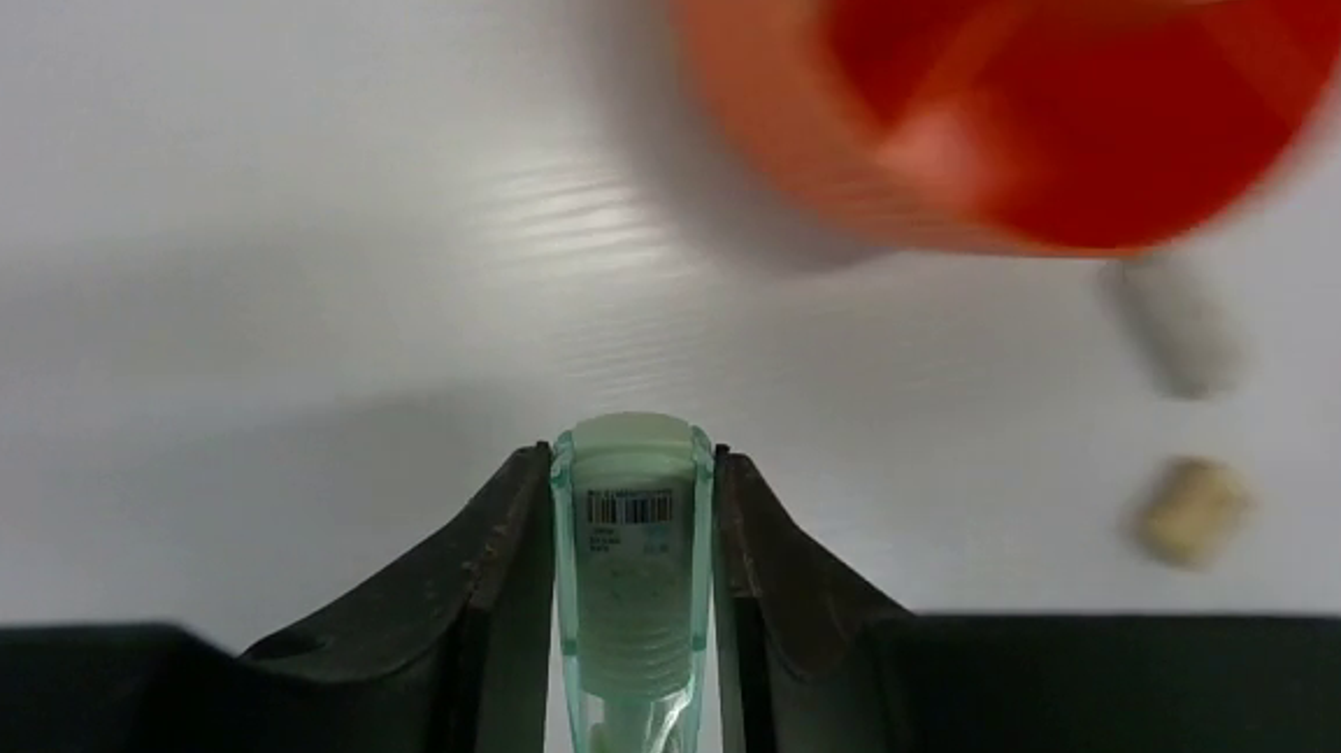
Depth estimate for the cube, please.
Answer:
About 0.311 m.
Does the beige eraser at x=1181, y=326 or the green eraser at x=630, y=614 sit farther from the camera?
Answer:
The beige eraser.
In this image, is the cube narrower than 0.02 m? True or false?
Answer:
False.
